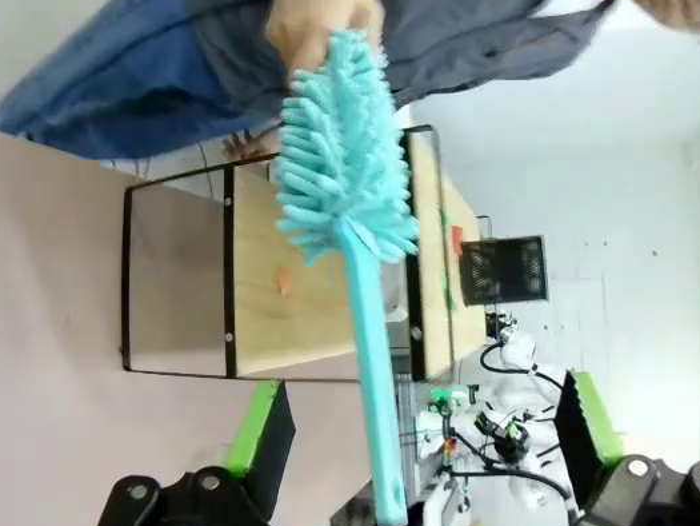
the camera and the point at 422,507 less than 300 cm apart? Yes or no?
Yes.
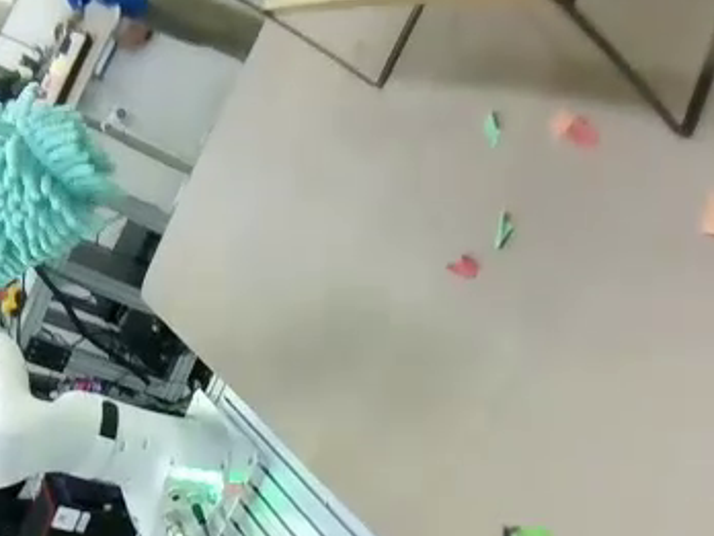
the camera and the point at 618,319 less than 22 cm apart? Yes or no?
No.
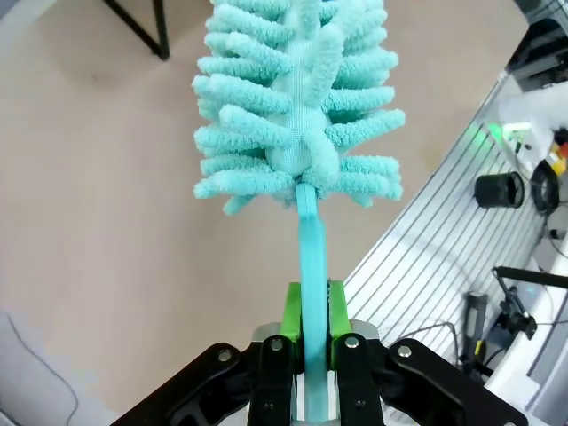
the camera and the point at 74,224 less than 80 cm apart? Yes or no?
Yes.
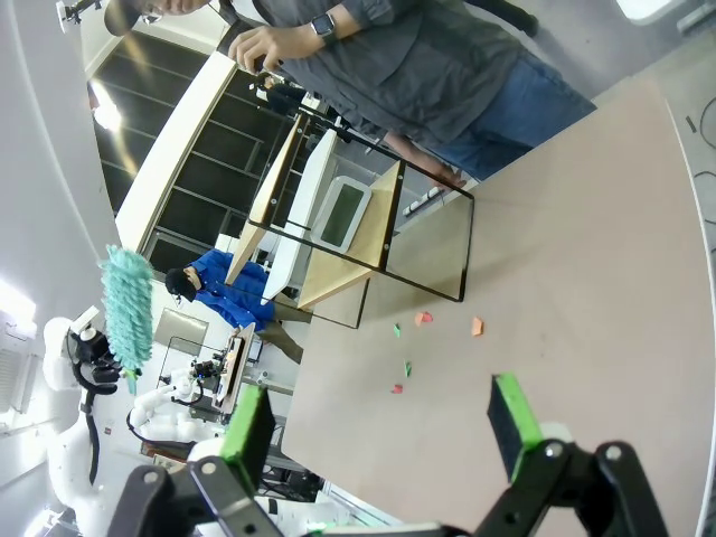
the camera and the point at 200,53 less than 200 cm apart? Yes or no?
No.
